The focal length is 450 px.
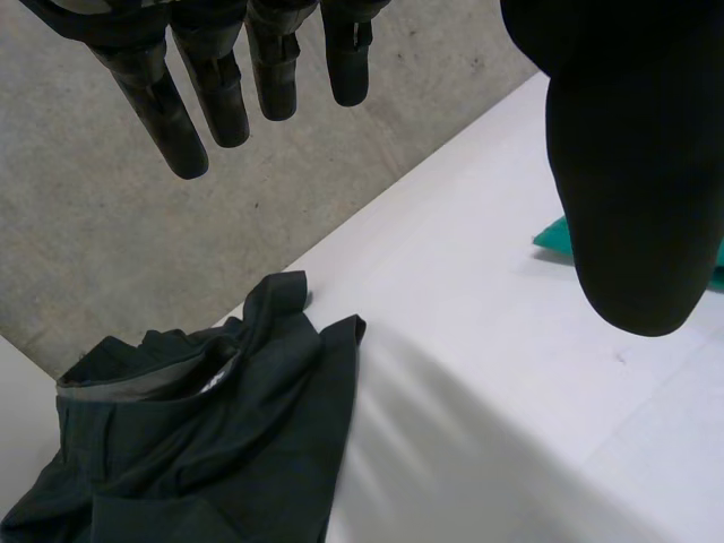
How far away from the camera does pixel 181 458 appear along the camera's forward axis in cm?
29.1

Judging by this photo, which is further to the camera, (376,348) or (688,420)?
(376,348)

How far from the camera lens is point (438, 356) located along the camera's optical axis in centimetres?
28.2

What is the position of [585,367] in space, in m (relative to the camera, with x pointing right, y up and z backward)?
(0.108, -0.044, -0.214)

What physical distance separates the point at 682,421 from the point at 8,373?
2.150 feet

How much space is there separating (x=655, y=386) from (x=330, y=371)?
20.3cm

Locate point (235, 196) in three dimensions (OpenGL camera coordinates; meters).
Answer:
(-0.181, 0.113, -0.631)

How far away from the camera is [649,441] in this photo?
0.17 m

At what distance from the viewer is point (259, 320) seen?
433 millimetres

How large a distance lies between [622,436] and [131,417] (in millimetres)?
305

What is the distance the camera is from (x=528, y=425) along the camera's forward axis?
8.12 inches

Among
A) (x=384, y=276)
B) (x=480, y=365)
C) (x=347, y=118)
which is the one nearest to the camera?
(x=480, y=365)

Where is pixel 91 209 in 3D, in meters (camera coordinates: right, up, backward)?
(-0.354, 0.085, -0.574)

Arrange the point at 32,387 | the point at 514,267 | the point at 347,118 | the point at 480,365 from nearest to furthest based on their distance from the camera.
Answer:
the point at 480,365
the point at 514,267
the point at 32,387
the point at 347,118

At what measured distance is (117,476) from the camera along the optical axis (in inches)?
11.74

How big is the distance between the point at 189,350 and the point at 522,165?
0.38m

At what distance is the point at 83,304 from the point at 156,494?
414mm

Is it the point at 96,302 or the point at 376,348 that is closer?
the point at 376,348

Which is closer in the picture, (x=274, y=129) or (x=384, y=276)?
(x=384, y=276)

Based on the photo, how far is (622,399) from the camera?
0.19 meters

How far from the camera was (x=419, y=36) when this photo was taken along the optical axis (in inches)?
26.55

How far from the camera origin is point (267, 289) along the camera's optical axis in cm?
47.3

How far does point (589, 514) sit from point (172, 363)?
0.989 feet
